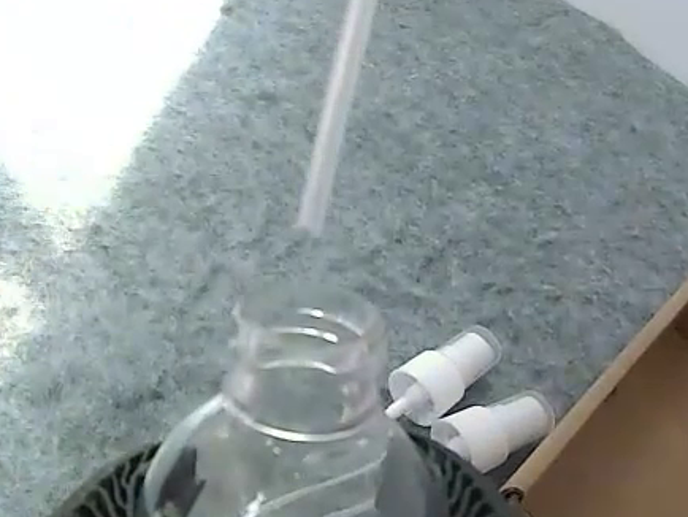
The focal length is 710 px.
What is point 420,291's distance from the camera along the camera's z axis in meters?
0.333

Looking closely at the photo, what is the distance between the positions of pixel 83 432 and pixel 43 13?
0.813ft

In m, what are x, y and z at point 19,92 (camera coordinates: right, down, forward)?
(-0.158, -0.081, 0.353)

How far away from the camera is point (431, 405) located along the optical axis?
0.274 meters

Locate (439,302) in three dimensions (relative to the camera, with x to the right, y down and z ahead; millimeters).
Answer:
(44, 20, 331)

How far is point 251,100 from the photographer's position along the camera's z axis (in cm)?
38.2

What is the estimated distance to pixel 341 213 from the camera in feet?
1.153

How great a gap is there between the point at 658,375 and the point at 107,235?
25.6 cm

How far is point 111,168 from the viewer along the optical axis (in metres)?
0.334

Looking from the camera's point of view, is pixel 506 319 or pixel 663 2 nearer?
pixel 506 319

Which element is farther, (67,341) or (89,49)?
(89,49)

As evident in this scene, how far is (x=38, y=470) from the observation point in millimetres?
242

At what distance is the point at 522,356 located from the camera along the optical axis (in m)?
0.323

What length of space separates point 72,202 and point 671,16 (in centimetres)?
41.0

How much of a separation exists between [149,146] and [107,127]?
0.023m

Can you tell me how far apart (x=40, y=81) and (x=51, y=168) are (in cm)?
6.1

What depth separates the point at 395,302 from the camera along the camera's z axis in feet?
1.065

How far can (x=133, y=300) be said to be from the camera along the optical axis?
290mm

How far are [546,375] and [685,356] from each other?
74mm

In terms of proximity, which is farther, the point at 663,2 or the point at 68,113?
the point at 663,2

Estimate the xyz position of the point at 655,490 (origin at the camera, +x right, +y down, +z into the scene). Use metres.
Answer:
(0.129, 0.096, 0.295)
